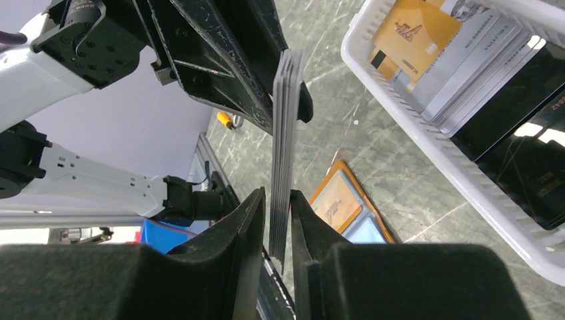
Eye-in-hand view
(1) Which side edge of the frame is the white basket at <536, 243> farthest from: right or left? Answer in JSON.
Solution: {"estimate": "left"}
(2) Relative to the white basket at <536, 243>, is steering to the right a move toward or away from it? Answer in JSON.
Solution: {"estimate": "toward"}
